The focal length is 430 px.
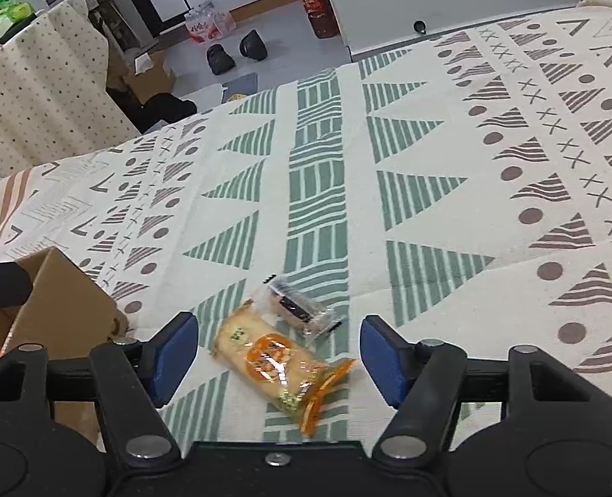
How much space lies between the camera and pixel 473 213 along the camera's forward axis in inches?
11.60

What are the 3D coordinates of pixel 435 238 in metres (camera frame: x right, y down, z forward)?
(0.090, -0.006, 0.293)

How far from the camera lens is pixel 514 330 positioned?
228mm

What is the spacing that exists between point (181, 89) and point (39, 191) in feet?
4.916

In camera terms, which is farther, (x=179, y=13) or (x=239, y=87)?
(x=179, y=13)

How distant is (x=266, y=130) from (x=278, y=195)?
0.129 meters

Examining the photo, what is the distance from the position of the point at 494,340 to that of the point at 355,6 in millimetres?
1409

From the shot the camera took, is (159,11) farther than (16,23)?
Yes

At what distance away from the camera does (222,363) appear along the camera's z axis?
286 millimetres

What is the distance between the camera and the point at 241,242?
372 millimetres

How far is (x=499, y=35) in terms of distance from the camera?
0.429 metres

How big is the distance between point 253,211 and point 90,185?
0.333 meters

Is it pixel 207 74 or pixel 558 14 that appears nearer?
pixel 558 14

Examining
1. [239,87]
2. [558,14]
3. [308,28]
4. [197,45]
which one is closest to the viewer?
[558,14]

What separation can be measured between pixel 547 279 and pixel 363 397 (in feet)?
0.435

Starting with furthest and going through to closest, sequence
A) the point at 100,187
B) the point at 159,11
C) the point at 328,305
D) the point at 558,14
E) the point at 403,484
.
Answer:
the point at 159,11 → the point at 100,187 → the point at 558,14 → the point at 328,305 → the point at 403,484

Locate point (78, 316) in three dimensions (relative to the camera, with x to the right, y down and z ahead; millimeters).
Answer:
(-162, 51, 280)

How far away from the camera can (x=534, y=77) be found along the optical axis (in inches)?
14.08

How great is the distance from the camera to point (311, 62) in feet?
5.333

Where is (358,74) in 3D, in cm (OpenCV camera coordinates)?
(6.5, -20.6, 48.7)

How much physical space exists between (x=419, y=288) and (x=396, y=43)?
137.0 centimetres

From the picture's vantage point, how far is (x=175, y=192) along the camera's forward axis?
1.504ft

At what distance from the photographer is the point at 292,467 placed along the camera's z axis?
0.056 m
